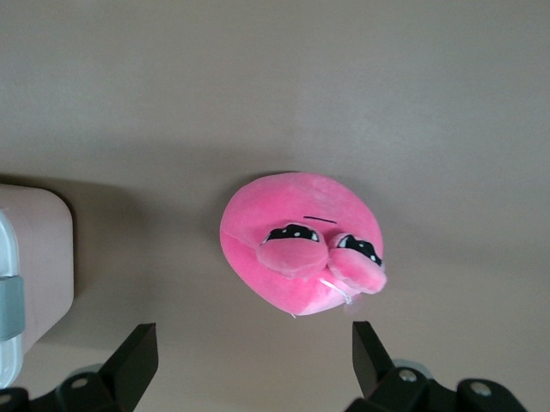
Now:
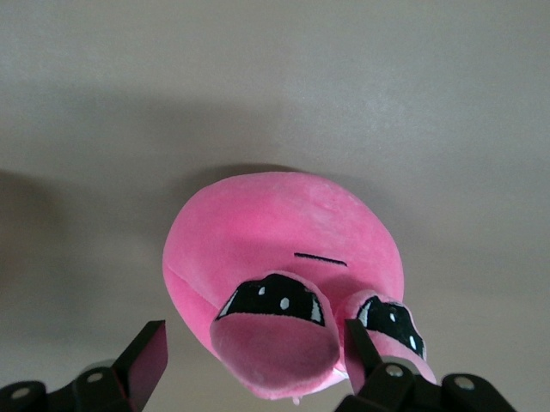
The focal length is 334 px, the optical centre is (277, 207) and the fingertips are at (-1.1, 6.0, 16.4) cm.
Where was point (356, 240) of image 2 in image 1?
[343, 210]
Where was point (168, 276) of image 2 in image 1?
[224, 240]
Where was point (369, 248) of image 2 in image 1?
[353, 215]
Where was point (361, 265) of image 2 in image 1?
[346, 224]
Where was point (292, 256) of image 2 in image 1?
[302, 217]
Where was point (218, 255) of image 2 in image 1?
[257, 220]
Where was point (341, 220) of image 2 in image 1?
[333, 199]
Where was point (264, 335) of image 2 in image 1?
[286, 246]
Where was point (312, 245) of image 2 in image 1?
[314, 211]
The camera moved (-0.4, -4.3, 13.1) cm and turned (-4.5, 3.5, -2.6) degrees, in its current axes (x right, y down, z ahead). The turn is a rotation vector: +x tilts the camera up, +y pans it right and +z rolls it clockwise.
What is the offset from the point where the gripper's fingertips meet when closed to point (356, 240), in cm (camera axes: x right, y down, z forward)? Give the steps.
In image 1: (343, 210)
Lens distortion: small
Corrected for the turn = (343, 210) rotated by (4.5, -3.5, 2.6) degrees = (323, 186)
Disparity in y = 186 - 240 = -54 px
Pixels from centre = 186 - 207 = -21 px
Depth = (focal length × move down - pixels from centre × move ahead) / disparity = (334 × (-4.3) - (-21) × 13.1) / (-54) = (-1436.2 - (-275.1)) / (-54) = -1161.1 / (-54) = 21.5 cm
Right of the camera = (x - centre x) × depth / focal length = (356 - 277) × 21.5 / 334 = 5.1 cm
Down from the camera = (y - centre y) × depth / focal length = (240 - 207) × 21.5 / 334 = 2.1 cm
From the fingertips = (right, down, depth) - fingertips = (5.1, 2.1, 21.5) - (-1.1, 6.0, 16.4) = (6.2, -3.9, 5.1) cm
Would closing now pinch that exact spot? no
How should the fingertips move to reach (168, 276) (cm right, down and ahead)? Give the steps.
In image 1: (224, 240)
Lens distortion: small
Corrected for the turn = (224, 240) rotated by (4.5, -3.5, 2.6) degrees = (202, 211)
Disparity in y = 211 - 276 = -65 px
Pixels from centre = 211 - 207 = 4 px
Depth = (focal length × move down - pixels from centre × move ahead) / disparity = (334 × (-4.3) - 4 × 13.1) / (-65) = (-1436.2 - 52.4) / (-65) = -1488.6 / (-65) = 22.9 cm
Right of the camera = (x - centre x) × depth / focal length = (168 - 277) × 22.9 / 334 = -7.5 cm
Down from the camera = (y - centre y) × depth / focal length = (276 - 207) × 22.9 / 334 = 4.7 cm
From the fingertips = (right, down, depth) - fingertips = (-7.5, 4.7, 22.9) - (-1.1, 6.0, 16.4) = (-6.4, -1.3, 6.5) cm
Would closing now pinch that exact spot? no
